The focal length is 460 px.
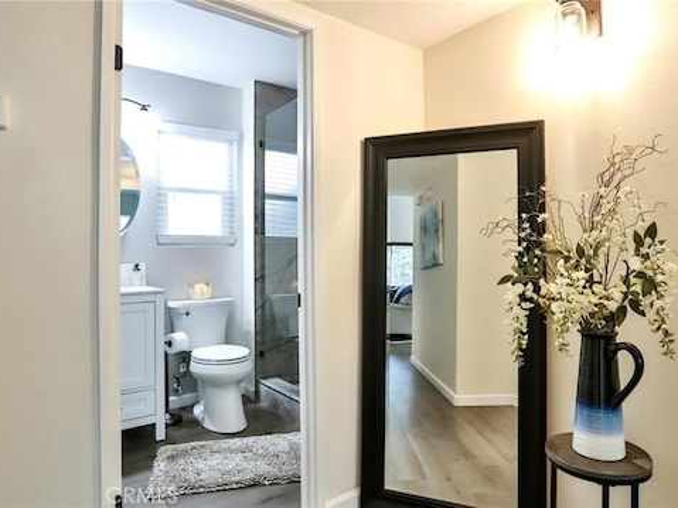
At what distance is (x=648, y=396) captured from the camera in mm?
1483

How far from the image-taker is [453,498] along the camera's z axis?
1.98 metres

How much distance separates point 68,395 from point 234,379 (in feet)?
5.07

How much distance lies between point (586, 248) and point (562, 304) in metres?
0.20

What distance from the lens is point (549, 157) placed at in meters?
1.84

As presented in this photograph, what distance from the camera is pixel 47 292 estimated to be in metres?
1.47

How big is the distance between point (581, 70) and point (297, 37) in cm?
119

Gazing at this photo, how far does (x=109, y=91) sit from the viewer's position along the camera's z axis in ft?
5.13

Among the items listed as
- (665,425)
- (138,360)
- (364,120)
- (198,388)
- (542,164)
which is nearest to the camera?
(665,425)

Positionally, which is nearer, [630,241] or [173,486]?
[630,241]

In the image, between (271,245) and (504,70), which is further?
(271,245)

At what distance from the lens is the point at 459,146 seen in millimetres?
2021

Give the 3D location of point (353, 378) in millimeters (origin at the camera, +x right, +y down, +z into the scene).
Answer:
(71, 582, 2142)

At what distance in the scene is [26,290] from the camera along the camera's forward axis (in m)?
1.45

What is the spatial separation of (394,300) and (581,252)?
3.17ft

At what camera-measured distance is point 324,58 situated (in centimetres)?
204

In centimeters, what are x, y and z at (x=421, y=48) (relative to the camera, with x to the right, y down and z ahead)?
(43, -107, 235)

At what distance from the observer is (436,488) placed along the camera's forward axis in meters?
2.04

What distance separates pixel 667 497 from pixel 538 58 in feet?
5.59

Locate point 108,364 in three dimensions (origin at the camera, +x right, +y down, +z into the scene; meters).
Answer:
(-0.74, 0.36, 1.55)

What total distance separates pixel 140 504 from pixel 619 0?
2.92 m

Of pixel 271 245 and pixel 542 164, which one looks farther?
pixel 271 245

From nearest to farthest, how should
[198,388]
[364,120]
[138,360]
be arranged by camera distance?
[364,120] → [138,360] → [198,388]
